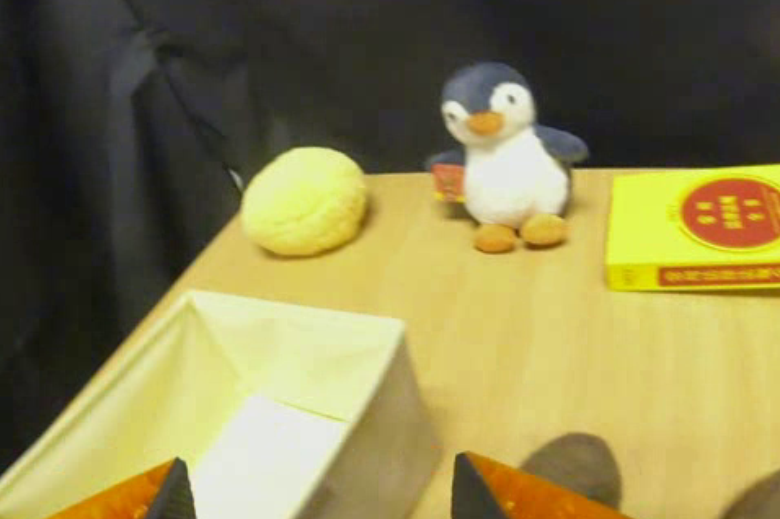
Question: If the penguin toy is tapped gently on its left side as the camera sees it, so it shifts a bit, are the yellow round plush and the penguin toy further apart or closer together afterwards?
Answer: further apart

Question: If I poke the right side of the yellow round plush, as seen in the image, does it move closer to the yellow book?
Answer: no

Question: From the viewpoint of someone standing in front of the camera but facing toward the lens, on which side, left or right, does the yellow book sit relative to the penguin toy?
Answer: left

Question: In a per-half count of items, which half's total, right or left, does the storage box near x=260, y=387 add to?
Answer: left

Question: If a depth map placed the yellow round plush at the distance where the yellow book really is, would the mapped distance for the yellow round plush be too high or too low?
Answer: too low

